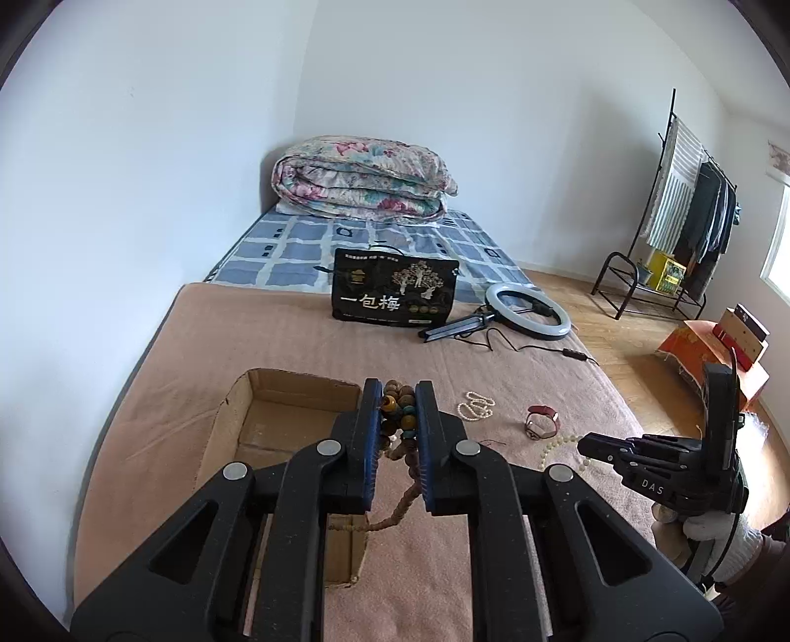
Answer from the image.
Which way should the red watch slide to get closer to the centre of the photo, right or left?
left

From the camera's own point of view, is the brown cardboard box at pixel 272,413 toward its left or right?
left

